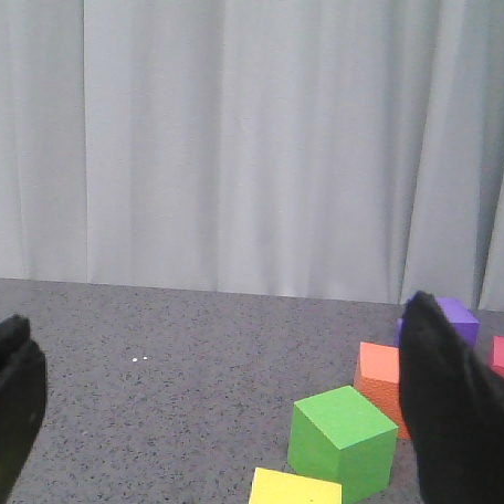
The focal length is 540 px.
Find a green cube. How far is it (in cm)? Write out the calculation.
Position in the image: (343, 439)
Opposite edges: (294, 409), (390, 475)
Size in pixels = sqrt((390 - 294)**2 + (475 - 409)**2) = 116 px
True size ~ 9.3 cm
Distance = focal length * true size / size in pixels = 540 * 9.3 / 116 = 43.3 cm
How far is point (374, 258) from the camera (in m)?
0.75
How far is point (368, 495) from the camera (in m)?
0.44
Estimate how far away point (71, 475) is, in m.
0.45
